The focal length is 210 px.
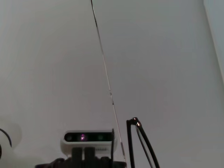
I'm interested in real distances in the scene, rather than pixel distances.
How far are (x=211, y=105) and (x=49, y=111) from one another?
59.4cm

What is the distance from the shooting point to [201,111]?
79.7 centimetres

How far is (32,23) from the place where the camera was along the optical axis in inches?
30.71

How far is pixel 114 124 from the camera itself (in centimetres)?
77.1

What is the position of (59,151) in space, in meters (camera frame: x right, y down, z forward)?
(-0.191, 0.234, 0.742)

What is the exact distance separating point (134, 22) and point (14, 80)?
1.590 feet

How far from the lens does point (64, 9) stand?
795 mm

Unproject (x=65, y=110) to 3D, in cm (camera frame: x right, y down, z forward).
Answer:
(-17.4, 9.3, 76.0)

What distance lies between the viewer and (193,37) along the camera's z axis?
82.2 cm

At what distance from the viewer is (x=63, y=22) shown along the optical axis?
0.791 m

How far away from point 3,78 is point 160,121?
58.2 cm

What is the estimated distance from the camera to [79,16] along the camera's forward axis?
798 mm

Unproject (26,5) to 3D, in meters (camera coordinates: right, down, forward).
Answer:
(-0.321, -0.289, 0.784)

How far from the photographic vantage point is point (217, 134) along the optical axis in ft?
2.594

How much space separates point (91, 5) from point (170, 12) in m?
0.303

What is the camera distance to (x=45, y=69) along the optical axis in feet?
2.521

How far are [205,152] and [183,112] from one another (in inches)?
6.37

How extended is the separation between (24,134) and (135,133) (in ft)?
1.274
